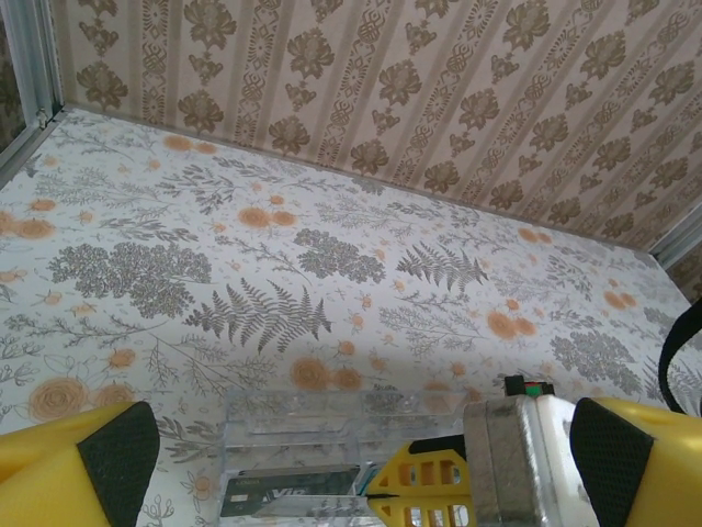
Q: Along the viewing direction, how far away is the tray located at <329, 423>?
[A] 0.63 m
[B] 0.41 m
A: [B]
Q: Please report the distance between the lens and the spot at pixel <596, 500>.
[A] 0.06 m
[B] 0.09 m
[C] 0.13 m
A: [B]
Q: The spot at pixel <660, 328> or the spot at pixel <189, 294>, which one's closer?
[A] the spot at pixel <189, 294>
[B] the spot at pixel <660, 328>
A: [A]
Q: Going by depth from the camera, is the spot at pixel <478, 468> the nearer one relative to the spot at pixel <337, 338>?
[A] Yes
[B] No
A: [A]
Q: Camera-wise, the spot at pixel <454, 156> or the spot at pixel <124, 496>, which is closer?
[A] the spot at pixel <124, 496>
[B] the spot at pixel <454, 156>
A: [A]
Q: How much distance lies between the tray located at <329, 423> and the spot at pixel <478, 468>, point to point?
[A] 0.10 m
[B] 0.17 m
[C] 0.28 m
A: [C]
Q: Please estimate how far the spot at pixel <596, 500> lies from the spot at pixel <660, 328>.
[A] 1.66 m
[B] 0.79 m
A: [B]
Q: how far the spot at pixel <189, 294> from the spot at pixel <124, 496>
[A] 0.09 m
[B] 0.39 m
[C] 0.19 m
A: [B]
